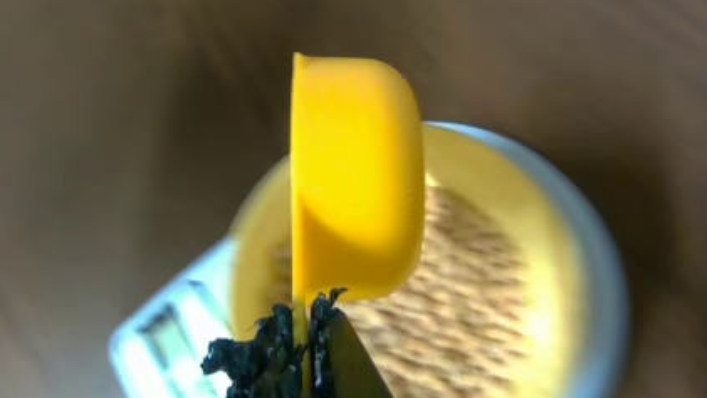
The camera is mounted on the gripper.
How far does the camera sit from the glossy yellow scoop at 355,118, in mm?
117 mm

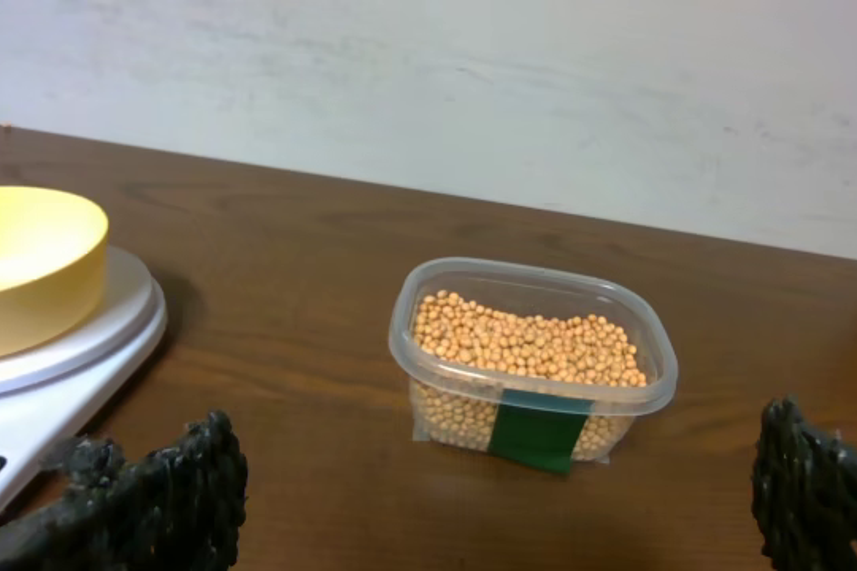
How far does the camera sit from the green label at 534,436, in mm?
278 mm

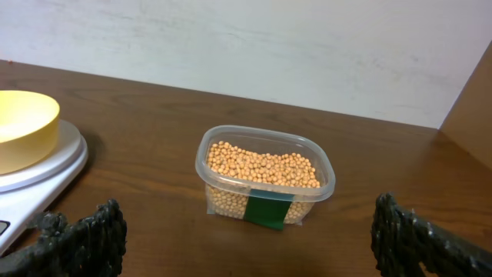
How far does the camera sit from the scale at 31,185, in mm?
264 mm

